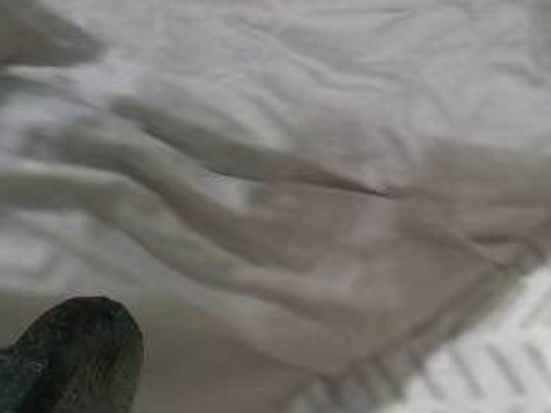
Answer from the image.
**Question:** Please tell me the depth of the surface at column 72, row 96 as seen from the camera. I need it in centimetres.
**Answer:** 24.5

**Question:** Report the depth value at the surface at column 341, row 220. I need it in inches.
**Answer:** 12.7

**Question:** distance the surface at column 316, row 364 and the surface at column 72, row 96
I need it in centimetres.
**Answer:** 17.4

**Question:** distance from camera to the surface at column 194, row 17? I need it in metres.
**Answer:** 0.672

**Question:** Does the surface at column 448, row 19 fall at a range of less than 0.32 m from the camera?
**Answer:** nope

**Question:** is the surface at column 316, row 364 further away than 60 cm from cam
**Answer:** nope

